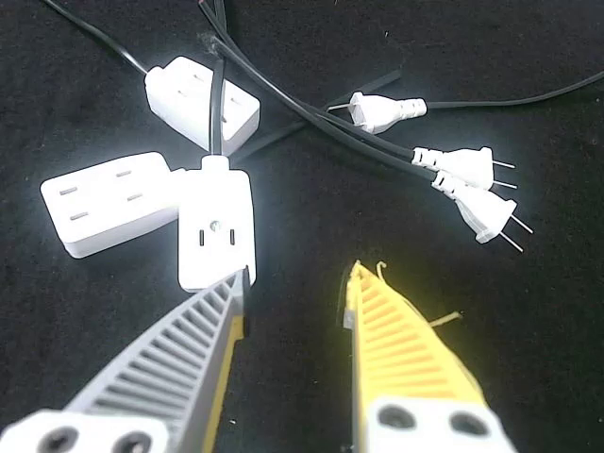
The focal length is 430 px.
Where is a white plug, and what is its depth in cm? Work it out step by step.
Location: (217, 247)
Opposite edges: (178, 223), (253, 223)
Span in the image = 253 - 178 = 75 px
True span ≈ 2.9 cm
Distance = focal length · true span / span in the image = 430 · 2.9 / 75 = 16.6 cm
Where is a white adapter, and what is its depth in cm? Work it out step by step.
Location: (108, 203)
Opposite edges: (105, 162), (133, 238)
Span in the image = √((133 - 105)² + (238 - 162)²) = 81 px
True span ≈ 3.3 cm
Distance = focal length · true span / span in the image = 430 · 3.3 / 81 = 17.5 cm
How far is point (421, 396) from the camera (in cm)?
8.4
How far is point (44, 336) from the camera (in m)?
0.165
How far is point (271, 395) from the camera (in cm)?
16.6
